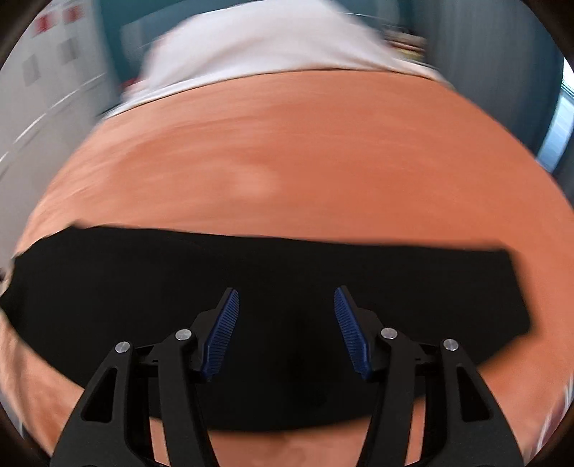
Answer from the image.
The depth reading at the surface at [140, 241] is nine inches.
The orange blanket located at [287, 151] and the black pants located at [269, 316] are ten inches apart.
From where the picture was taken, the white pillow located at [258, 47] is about twenty-four inches away.
